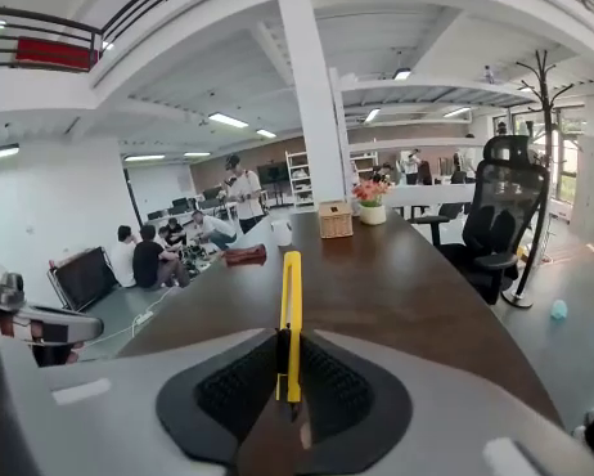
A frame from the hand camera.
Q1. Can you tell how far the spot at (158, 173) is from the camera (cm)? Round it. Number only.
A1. 456

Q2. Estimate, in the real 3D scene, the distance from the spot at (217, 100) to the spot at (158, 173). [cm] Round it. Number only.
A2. 306

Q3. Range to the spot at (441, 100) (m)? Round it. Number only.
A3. 1.31

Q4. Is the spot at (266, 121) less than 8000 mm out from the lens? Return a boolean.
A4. true

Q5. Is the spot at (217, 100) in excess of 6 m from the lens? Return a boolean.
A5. false

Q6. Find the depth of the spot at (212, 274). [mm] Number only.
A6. 621

